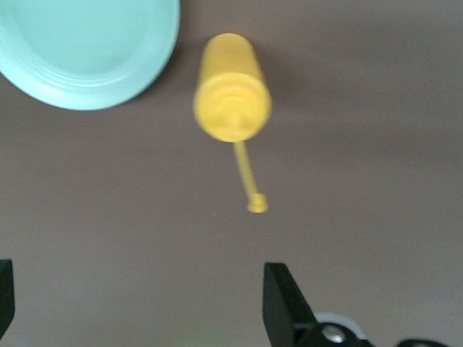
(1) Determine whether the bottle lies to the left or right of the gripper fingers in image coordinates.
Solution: right
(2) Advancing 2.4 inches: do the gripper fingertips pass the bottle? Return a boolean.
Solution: false
